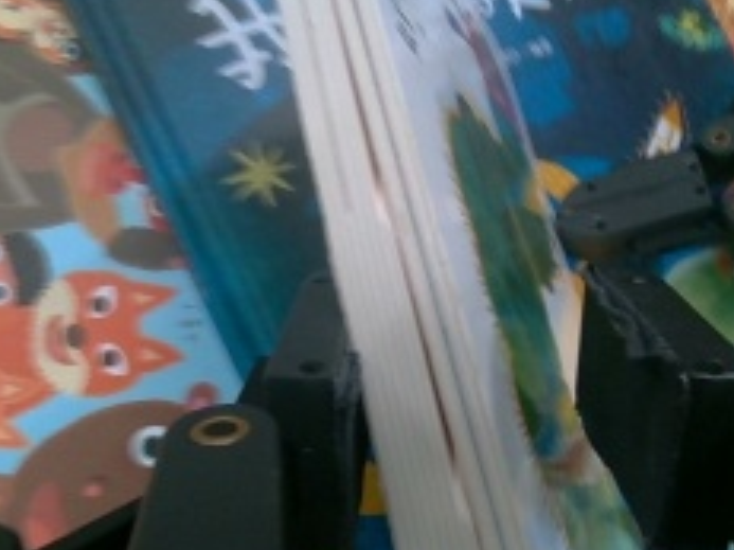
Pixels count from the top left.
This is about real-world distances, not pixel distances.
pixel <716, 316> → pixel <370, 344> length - 17.2 cm
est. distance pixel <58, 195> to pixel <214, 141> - 3.9 cm
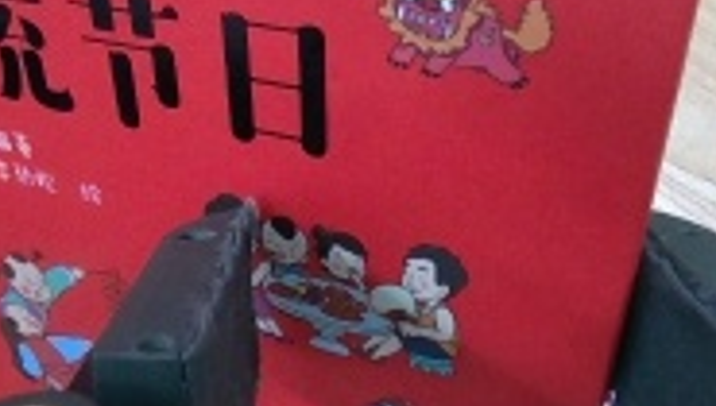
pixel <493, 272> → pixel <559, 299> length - 0.7 cm
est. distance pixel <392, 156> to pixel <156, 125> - 2.7 cm
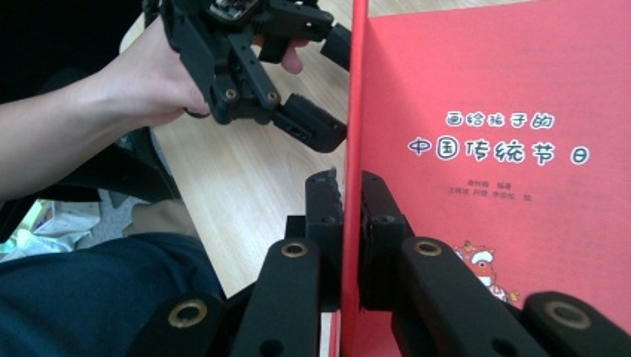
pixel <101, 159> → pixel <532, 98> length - 50.5 cm
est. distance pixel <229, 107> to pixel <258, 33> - 7.0 cm
